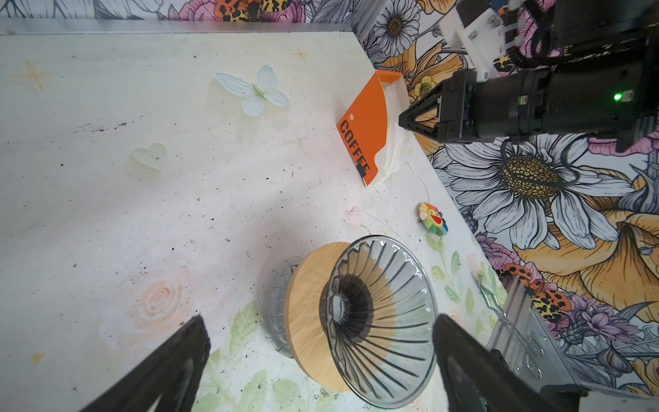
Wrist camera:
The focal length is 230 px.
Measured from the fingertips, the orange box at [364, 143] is 342mm away.
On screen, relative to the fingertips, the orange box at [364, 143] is higher.
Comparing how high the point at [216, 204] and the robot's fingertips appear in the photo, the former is higher.
